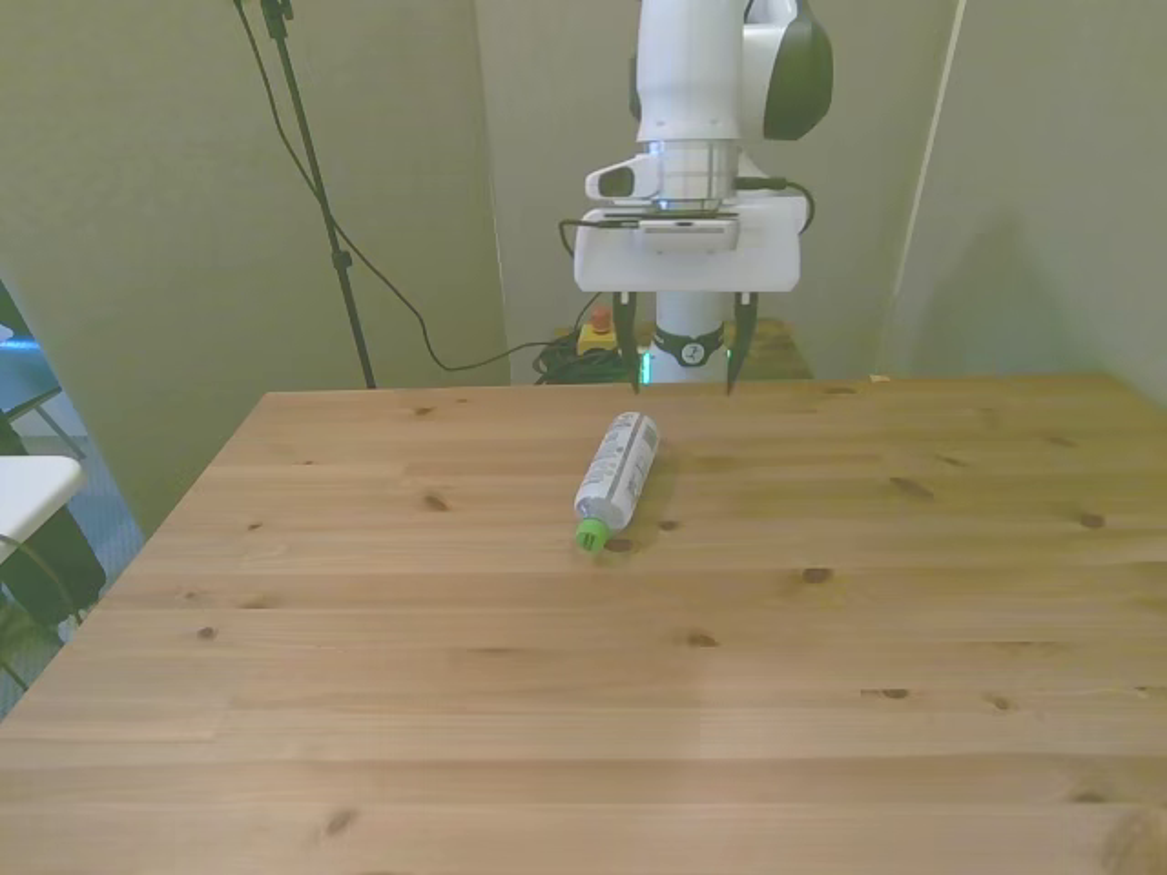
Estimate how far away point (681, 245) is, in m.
0.63
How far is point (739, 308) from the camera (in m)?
0.64
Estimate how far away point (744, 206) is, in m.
0.61
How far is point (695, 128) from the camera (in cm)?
56.9
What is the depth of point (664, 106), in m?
0.57
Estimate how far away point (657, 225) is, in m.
0.62
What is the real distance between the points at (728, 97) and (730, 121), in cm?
1.8
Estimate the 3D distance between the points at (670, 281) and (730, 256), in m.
0.06
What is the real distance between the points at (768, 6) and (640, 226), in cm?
27.0
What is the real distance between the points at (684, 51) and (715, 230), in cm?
14.1
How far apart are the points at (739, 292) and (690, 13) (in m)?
0.22
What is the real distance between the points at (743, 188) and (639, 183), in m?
0.09
